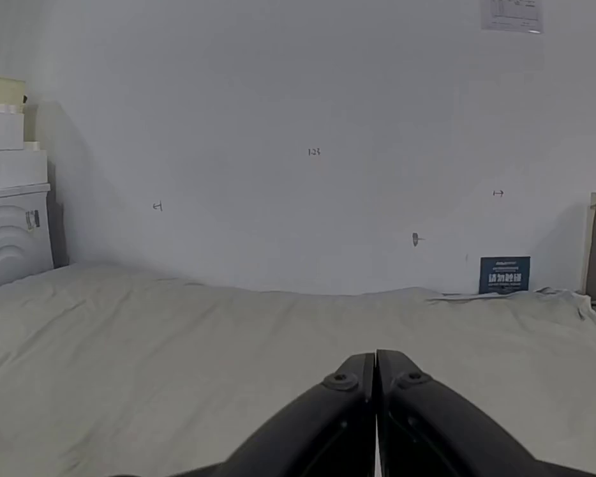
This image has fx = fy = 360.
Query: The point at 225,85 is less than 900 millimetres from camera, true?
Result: no
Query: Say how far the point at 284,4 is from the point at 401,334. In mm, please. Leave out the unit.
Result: 1133
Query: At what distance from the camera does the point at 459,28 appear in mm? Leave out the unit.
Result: 964
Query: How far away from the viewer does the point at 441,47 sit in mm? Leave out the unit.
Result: 996
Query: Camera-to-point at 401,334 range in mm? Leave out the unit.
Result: 842
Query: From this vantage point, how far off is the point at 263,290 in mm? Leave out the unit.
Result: 1324
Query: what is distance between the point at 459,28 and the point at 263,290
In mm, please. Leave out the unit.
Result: 1140
